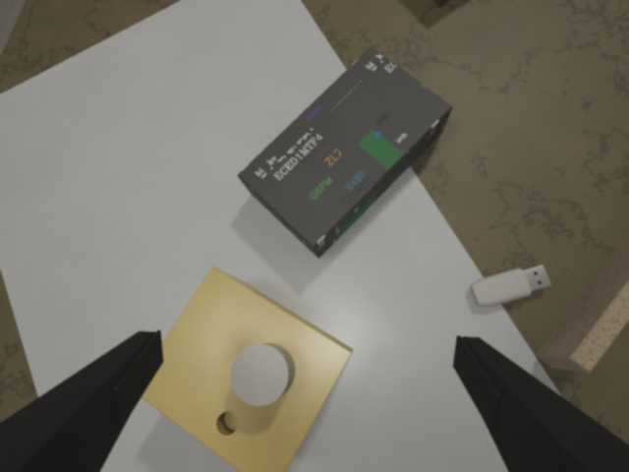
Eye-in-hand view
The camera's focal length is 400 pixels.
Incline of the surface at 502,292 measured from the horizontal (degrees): 2
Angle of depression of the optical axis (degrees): 75
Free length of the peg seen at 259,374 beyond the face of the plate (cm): 2
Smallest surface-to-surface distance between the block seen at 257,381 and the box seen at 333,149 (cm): 3
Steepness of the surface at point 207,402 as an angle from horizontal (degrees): 0
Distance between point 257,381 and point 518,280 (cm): 15
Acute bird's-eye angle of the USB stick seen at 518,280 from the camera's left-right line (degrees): 15
